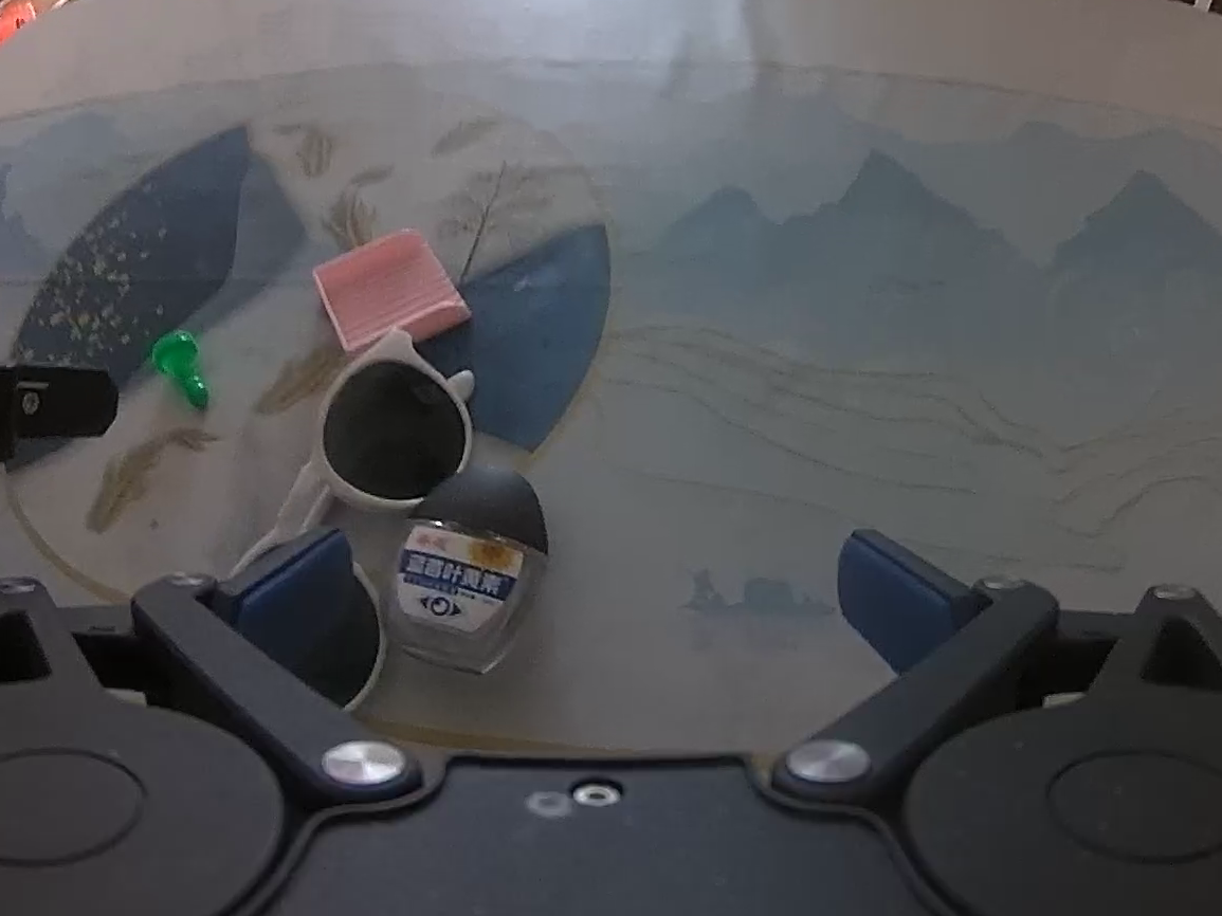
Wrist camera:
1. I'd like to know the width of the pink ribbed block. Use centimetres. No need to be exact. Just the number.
4
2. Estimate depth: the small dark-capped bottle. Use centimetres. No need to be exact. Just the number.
18
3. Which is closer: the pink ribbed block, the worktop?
pink ribbed block
